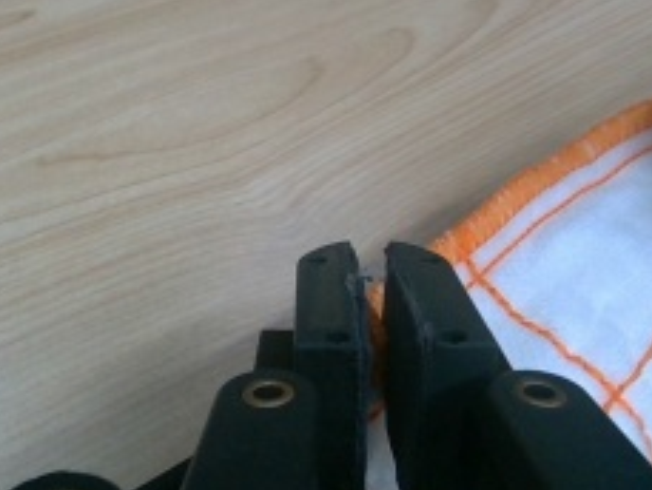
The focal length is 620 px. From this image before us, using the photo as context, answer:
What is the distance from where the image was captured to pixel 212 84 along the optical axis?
0.651ft

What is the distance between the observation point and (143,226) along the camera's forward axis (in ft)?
0.540

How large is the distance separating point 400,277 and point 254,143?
4.27 inches

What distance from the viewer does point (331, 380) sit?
0.253ft

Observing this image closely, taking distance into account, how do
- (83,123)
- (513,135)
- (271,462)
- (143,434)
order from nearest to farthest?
(271,462) < (143,434) < (83,123) < (513,135)

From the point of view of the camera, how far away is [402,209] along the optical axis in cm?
18.7

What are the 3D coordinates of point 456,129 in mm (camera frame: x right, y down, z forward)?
(44, -39, 211)

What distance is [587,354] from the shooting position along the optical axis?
0.382ft

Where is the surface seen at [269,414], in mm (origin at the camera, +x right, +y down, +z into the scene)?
(-6, 19, 68)

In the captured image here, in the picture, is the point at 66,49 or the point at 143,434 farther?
the point at 66,49

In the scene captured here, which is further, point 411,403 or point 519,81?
point 519,81

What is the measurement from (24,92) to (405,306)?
0.486ft

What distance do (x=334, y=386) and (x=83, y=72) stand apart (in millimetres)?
153

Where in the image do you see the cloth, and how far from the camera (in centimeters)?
(644,289), 12.7 centimeters

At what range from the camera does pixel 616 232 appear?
0.132 metres

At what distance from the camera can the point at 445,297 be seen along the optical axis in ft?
0.280

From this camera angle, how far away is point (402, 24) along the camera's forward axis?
0.773ft

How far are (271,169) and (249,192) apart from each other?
11 mm
